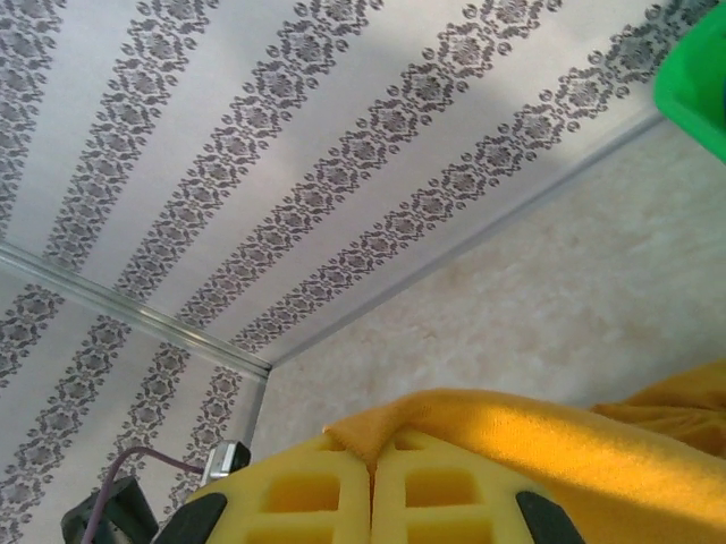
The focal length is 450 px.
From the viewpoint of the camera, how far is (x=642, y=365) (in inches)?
14.89

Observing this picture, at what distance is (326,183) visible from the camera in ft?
2.135

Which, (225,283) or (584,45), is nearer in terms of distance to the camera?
(584,45)

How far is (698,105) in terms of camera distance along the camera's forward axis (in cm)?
36.6

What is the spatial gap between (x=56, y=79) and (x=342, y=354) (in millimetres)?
581

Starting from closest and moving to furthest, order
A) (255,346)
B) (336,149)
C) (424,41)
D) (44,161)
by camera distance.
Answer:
(424,41) → (336,149) → (44,161) → (255,346)

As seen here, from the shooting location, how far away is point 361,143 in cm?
59.4

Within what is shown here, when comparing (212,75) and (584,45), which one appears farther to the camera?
(212,75)

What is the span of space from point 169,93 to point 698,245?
0.610 meters

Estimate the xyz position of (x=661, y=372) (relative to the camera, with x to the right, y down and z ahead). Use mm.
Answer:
(246, 79, 364)

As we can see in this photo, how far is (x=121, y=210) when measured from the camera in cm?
73.9

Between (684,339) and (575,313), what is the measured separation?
106 mm

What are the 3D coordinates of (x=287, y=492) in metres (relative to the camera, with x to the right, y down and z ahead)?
(-0.011, 0.033, 0.067)

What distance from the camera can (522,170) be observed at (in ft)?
1.941

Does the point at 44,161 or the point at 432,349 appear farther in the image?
the point at 44,161

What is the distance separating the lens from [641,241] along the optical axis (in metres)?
0.436

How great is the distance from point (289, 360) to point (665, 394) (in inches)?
29.54

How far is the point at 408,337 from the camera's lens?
66.5 cm

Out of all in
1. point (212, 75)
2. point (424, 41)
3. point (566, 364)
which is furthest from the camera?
point (212, 75)

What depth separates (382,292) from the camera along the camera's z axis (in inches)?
31.04

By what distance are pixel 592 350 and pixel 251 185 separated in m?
0.505

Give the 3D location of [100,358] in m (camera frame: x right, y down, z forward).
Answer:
(-0.518, 0.162, 0.873)

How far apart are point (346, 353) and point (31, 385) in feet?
1.845
